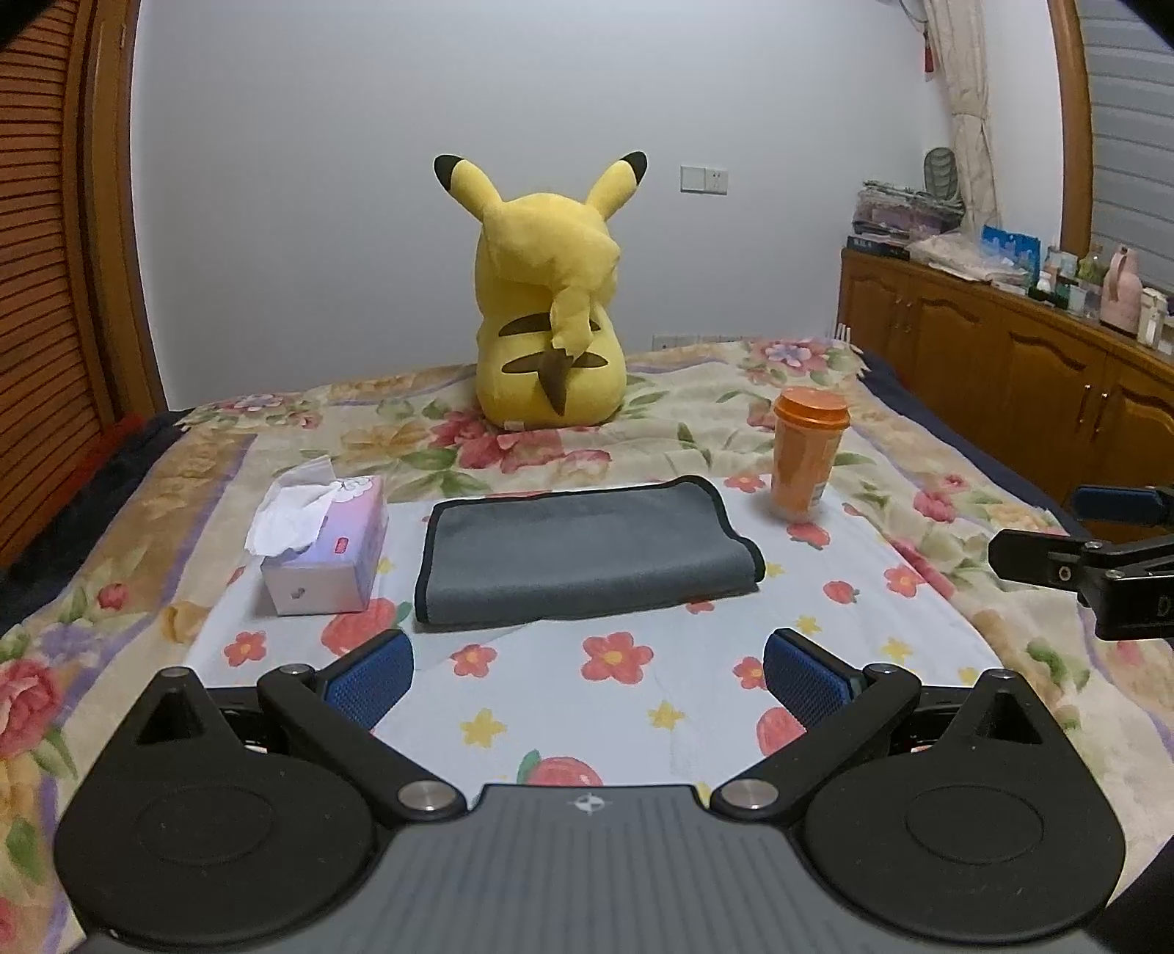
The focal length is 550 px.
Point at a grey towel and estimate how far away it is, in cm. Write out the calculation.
Position in the image: (588, 552)
Opposite edges: (420, 569), (743, 536)
Size in the image = √((743 − 420)² + (569 − 536)²) = 325 px
Physical size ≈ 31.1 cm
Distance = focal length × physical size / size in the image = 550 × 31.1 / 325 = 52.6 cm
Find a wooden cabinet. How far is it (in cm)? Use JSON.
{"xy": [1028, 368], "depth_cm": 108.0}
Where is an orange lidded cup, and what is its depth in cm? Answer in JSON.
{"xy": [806, 456], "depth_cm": 53.9}
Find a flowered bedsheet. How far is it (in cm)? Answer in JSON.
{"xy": [624, 705], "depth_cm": 37.3}
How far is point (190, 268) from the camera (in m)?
1.363
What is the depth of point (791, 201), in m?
1.685
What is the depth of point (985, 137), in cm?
117.9
